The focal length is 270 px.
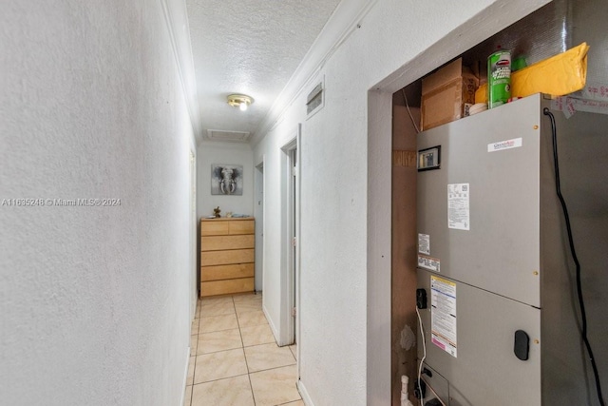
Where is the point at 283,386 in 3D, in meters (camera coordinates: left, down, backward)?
(0.17, 1.52, -2.21)

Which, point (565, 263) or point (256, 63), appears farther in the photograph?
point (256, 63)

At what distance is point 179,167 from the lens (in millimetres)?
1953

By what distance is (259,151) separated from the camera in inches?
160

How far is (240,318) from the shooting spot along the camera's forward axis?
346cm

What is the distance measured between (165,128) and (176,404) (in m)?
1.67

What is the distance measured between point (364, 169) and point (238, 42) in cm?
116

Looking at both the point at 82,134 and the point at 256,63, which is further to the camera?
the point at 256,63

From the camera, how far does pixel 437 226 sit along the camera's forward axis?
1.21 meters

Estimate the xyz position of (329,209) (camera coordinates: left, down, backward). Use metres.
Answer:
(-0.16, 0.04, -1.68)

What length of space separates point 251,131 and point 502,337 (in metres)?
3.61

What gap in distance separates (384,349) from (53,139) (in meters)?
1.41

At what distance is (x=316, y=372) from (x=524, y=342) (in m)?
1.37

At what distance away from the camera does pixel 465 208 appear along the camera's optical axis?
3.55 ft

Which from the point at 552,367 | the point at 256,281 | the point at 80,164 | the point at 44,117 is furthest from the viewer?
the point at 256,281

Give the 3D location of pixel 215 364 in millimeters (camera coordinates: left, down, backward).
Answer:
(824, 1499, -2480)

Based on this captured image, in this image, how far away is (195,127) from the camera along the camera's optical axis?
3.29 metres

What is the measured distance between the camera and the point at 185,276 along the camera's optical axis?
7.64 ft

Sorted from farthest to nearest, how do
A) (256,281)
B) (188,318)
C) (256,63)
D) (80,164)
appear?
(256,281)
(188,318)
(256,63)
(80,164)

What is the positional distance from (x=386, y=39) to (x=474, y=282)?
106 centimetres

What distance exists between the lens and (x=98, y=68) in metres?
0.58

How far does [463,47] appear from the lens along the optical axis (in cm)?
93

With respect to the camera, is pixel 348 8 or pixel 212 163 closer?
pixel 348 8
